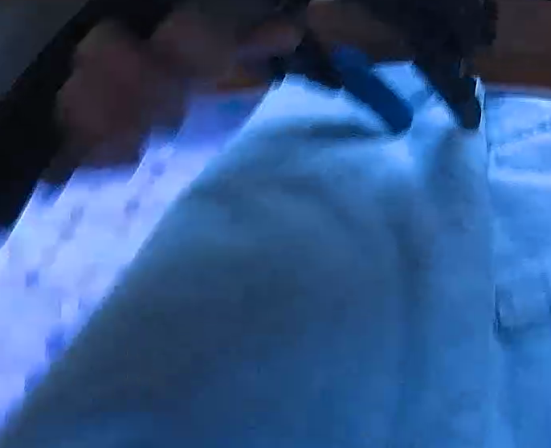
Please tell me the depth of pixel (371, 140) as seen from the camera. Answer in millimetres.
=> 187 millimetres
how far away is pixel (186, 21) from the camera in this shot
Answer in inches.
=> 4 inches
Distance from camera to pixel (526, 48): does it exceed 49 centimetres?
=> no
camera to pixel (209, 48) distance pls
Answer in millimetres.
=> 113 millimetres
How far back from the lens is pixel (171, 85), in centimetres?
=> 11 centimetres
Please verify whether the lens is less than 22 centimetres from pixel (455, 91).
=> yes
